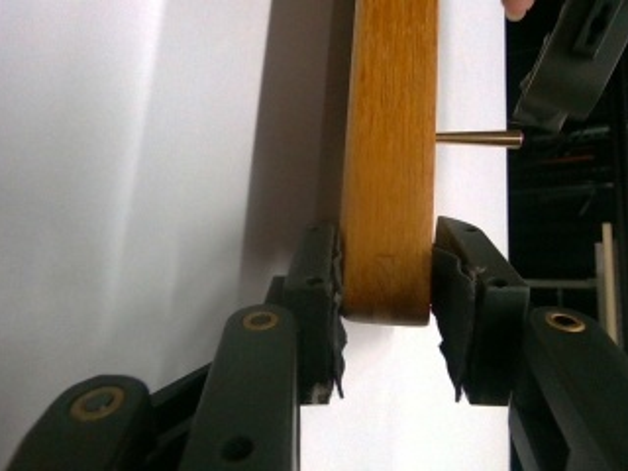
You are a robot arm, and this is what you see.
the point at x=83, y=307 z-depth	91 millimetres
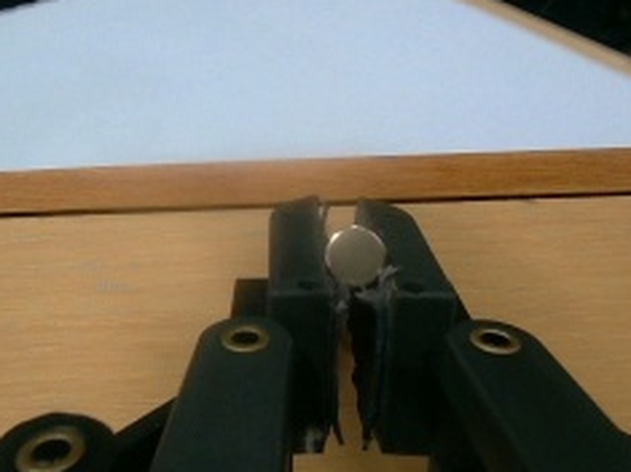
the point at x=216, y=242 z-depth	109 millimetres
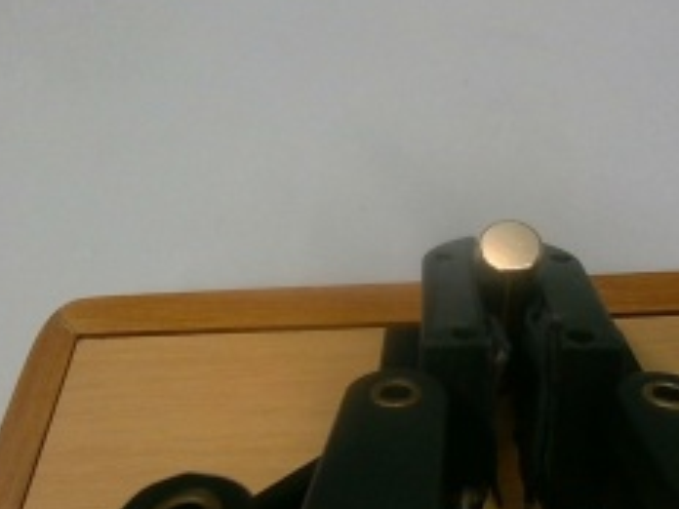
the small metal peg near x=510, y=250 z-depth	85 millimetres
